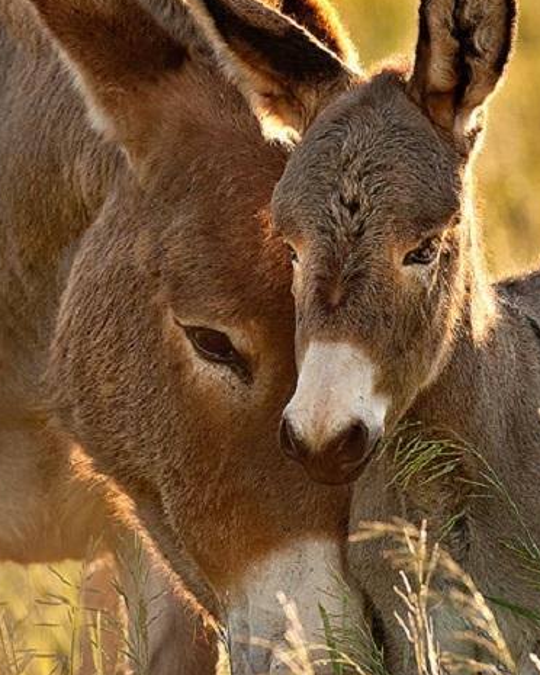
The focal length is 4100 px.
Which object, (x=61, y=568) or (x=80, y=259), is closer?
(x=80, y=259)

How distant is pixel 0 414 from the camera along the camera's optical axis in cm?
911

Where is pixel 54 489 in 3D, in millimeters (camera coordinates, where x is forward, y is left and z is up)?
(9178, 482, -341)

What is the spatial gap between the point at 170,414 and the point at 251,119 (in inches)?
23.0

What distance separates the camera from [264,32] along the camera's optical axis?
23.4 feet

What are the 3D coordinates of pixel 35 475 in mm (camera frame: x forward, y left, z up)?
(9163, 524, -308)

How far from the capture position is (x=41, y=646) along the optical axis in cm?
1336

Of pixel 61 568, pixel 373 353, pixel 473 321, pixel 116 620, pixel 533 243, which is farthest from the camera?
pixel 533 243

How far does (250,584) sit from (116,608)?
3677 mm

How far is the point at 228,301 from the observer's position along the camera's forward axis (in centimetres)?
739

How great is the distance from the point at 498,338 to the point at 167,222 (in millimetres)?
671

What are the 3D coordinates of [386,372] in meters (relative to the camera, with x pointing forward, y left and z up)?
(6.43, -0.18, -0.05)

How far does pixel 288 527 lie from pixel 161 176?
102 cm

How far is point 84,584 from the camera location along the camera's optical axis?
11.2m

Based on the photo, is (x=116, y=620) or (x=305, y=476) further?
(x=116, y=620)

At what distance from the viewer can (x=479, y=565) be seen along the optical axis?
24.9ft

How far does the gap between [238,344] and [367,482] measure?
342 millimetres

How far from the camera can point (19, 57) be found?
9.17m

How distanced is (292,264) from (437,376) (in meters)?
0.43

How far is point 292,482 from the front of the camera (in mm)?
7266

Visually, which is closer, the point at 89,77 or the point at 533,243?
the point at 89,77

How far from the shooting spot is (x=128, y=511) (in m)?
8.33

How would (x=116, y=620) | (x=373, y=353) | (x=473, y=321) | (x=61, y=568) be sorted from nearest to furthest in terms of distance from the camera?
1. (x=373, y=353)
2. (x=473, y=321)
3. (x=116, y=620)
4. (x=61, y=568)
